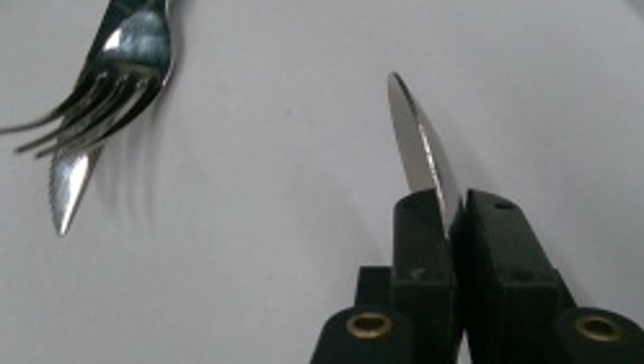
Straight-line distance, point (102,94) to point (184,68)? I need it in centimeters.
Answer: 2.4 cm
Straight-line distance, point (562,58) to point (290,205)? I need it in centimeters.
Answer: 8.7 cm
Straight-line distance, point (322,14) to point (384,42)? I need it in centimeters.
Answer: 2.3 cm
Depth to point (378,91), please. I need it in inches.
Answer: 6.3 in
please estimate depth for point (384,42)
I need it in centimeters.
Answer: 16.7 cm
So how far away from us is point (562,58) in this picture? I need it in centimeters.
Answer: 15.3 cm
